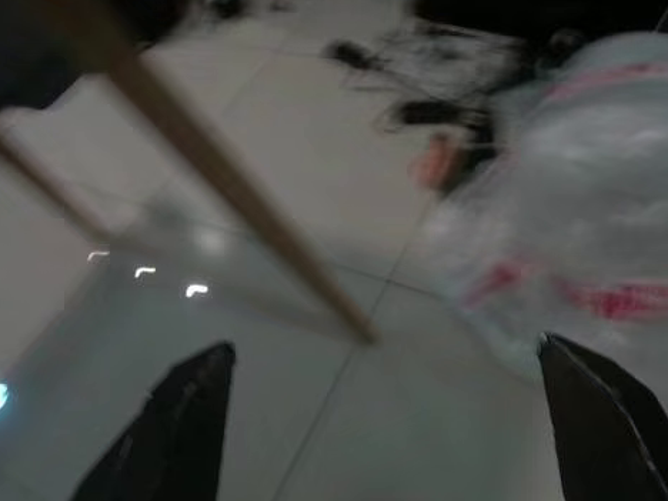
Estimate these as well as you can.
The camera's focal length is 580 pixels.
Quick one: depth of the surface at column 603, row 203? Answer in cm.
66.7 cm
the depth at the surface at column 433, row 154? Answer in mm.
1146 mm
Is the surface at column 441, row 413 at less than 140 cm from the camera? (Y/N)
Y
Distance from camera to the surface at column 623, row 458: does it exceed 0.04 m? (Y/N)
Y
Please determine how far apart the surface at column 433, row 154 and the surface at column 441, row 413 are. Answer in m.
0.523 m
